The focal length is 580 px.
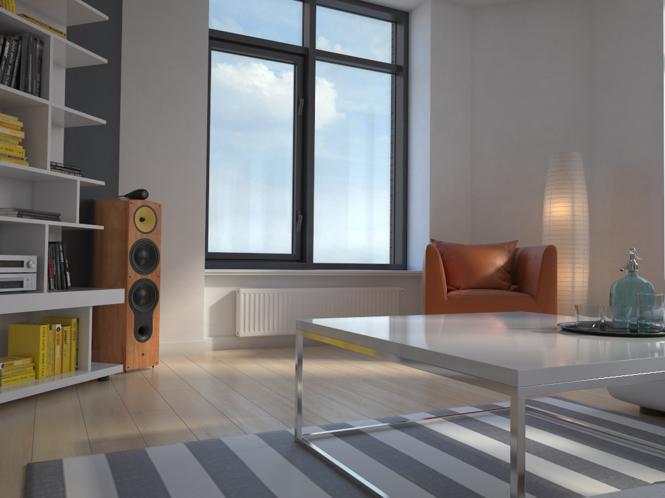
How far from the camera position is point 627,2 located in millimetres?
4600

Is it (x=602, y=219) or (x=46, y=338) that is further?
(x=602, y=219)

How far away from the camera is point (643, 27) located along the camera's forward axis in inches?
176

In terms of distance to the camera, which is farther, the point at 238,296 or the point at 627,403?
the point at 238,296

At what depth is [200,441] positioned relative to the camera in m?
2.05

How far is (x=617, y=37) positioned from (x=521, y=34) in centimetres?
79

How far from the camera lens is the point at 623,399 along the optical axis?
254 centimetres

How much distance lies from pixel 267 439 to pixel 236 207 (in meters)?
2.88

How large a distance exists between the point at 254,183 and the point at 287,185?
0.29m

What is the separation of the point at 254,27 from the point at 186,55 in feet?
3.09

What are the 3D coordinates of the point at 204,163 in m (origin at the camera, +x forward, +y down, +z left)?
(4.12, -0.62, 0.91)

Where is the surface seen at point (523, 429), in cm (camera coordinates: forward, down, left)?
(110, 35, -37)

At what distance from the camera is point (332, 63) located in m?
5.12

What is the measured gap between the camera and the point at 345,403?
268 centimetres

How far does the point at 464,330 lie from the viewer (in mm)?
1774

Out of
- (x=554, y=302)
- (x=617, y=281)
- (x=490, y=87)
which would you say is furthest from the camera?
(x=490, y=87)

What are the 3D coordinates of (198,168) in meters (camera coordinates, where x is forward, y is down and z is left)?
(4.10, -0.57, 0.95)

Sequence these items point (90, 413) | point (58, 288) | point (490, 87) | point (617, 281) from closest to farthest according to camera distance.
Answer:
1. point (617, 281)
2. point (90, 413)
3. point (58, 288)
4. point (490, 87)

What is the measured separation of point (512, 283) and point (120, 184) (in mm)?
2970

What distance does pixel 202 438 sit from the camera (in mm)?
2120

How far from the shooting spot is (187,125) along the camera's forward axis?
407 cm

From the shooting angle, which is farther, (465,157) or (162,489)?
(465,157)

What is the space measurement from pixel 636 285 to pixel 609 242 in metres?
3.21
